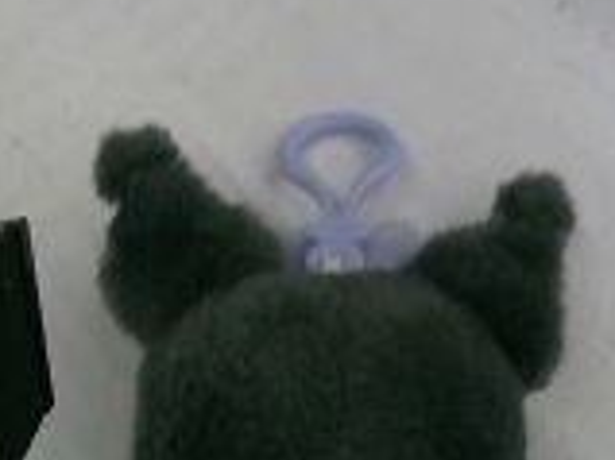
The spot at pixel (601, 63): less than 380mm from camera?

yes

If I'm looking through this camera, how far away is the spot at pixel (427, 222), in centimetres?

18.5cm

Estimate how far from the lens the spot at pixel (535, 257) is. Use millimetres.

152mm

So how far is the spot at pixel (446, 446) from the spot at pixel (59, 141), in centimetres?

12.2cm

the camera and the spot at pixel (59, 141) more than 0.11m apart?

yes

